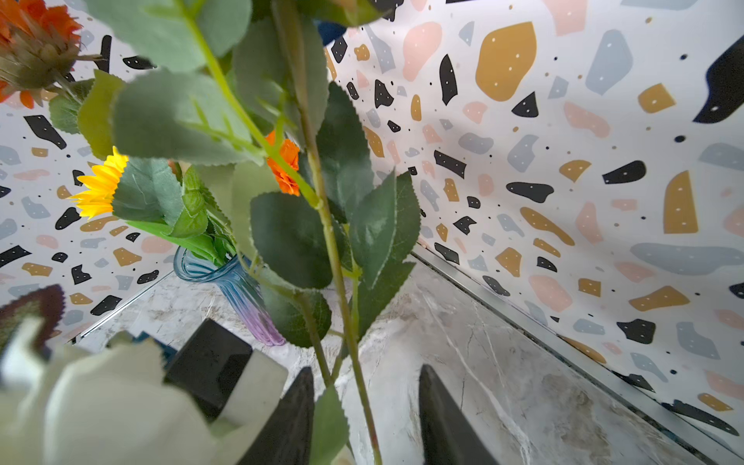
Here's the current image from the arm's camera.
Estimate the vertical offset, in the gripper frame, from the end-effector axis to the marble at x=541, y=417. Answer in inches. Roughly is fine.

down by 10 in

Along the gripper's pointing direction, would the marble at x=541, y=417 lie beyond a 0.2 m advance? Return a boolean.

false

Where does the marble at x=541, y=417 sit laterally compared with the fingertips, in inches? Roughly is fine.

right by 9 in

